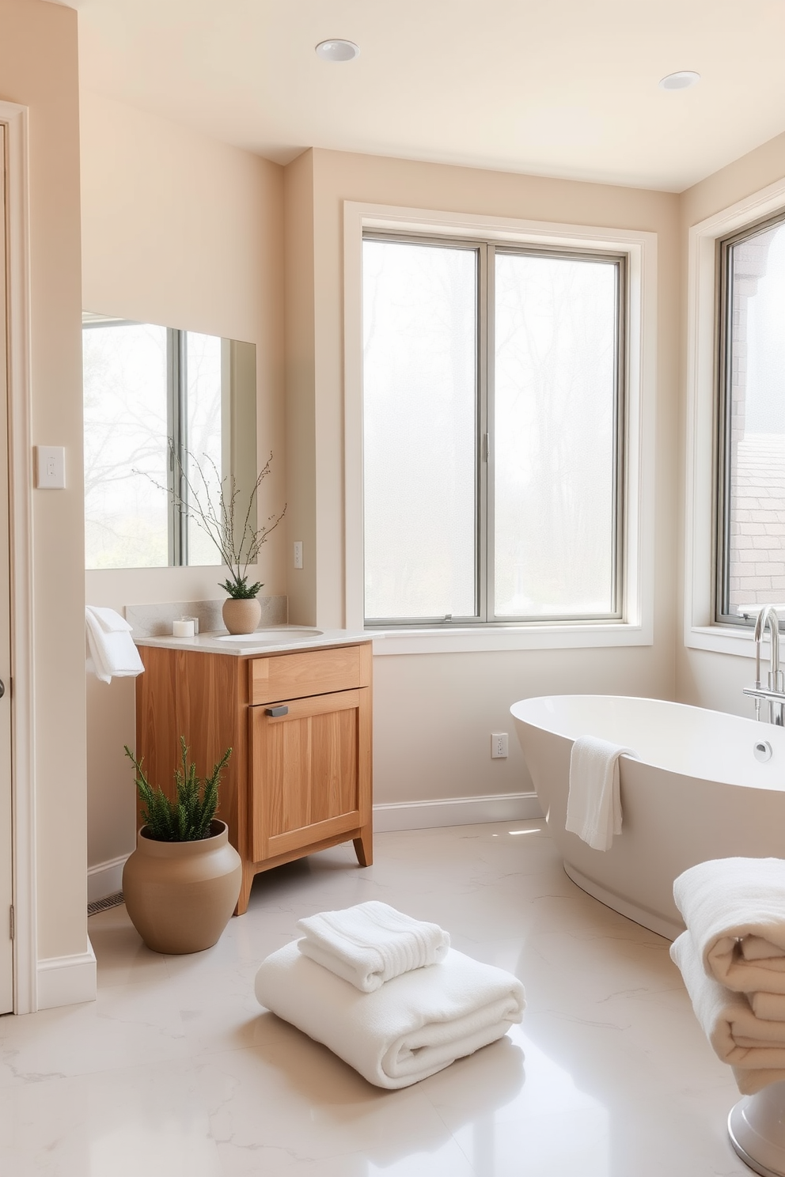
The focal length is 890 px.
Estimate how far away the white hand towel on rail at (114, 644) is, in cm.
268.0
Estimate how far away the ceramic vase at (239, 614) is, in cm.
320.3
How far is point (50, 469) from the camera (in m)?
2.232
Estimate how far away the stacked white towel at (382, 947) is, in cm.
210.9
